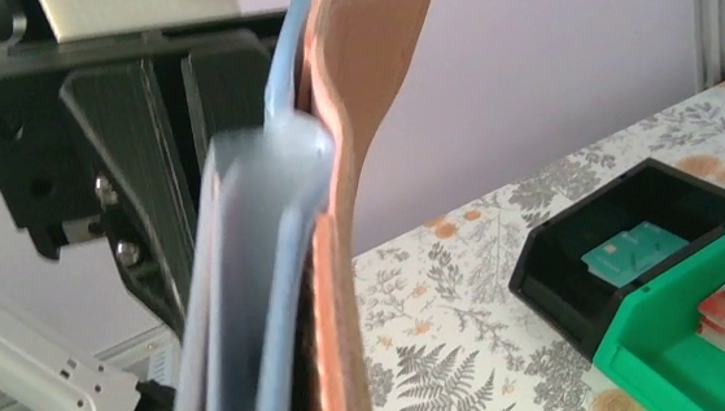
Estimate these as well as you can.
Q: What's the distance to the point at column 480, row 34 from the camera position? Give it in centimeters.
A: 69.6
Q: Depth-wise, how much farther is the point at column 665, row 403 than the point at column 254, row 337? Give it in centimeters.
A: 34.7
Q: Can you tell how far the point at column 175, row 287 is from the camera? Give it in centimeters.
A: 10.4
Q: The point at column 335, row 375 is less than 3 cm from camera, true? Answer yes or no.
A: No.
